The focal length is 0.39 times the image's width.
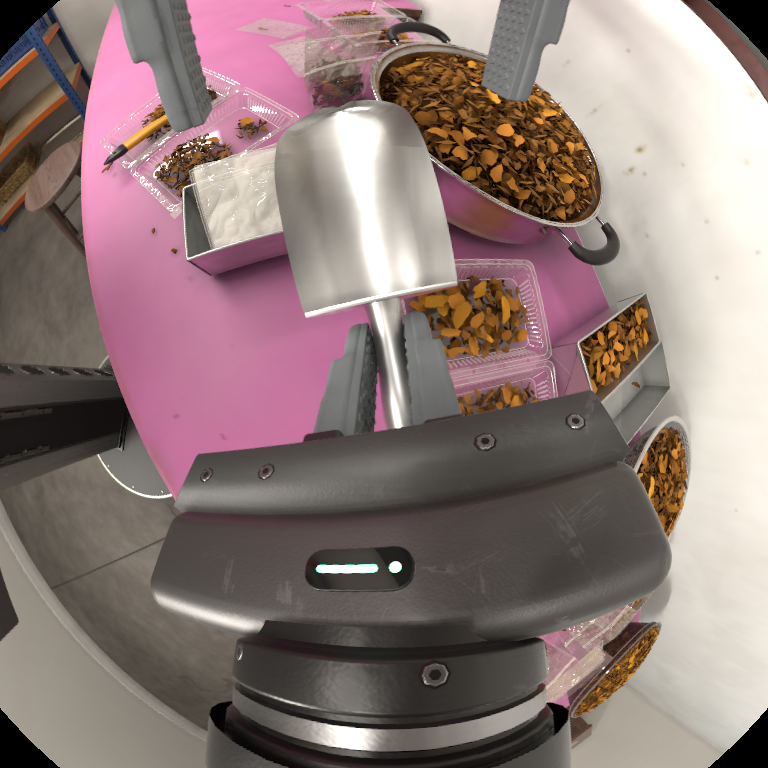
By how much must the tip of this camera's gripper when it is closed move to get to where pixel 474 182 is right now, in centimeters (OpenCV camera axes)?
(9.5, -19.4, 11.7)

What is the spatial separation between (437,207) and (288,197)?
0.244 feet

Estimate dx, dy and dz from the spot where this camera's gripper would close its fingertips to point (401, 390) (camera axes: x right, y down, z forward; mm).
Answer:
(5, 28, -12)

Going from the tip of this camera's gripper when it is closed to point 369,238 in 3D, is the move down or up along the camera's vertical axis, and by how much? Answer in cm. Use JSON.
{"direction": "up", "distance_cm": 5.5}

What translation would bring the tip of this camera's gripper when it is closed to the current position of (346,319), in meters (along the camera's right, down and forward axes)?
(-0.045, -0.046, 0.176)

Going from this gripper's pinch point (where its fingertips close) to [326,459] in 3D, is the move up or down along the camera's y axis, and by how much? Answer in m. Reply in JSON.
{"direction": "down", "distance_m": 0.042}

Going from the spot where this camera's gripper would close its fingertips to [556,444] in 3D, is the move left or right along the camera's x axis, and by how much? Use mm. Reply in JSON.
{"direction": "right", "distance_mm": 31}

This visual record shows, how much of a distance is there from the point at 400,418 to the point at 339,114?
0.187 metres

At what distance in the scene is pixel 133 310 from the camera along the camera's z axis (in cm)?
26.7

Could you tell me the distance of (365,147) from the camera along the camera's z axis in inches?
5.40

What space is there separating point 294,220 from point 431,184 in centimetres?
6.9

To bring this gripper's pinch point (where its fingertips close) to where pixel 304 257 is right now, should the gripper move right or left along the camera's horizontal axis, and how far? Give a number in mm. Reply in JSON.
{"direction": "left", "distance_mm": 43}

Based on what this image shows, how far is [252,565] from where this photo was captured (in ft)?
0.154

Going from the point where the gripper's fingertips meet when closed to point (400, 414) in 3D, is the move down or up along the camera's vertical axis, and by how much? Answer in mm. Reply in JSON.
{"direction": "down", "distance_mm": 39}

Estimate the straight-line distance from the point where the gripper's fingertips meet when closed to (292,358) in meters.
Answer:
0.192

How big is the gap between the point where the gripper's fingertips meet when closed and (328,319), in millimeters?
189

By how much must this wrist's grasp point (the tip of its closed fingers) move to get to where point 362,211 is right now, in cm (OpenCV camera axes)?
(-1.5, -7.1, -0.1)

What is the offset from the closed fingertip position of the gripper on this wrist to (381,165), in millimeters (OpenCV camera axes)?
(-5, -96, -13)

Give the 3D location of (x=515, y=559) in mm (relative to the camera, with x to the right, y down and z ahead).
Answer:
(20, 27, 38)

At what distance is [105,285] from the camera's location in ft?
0.833
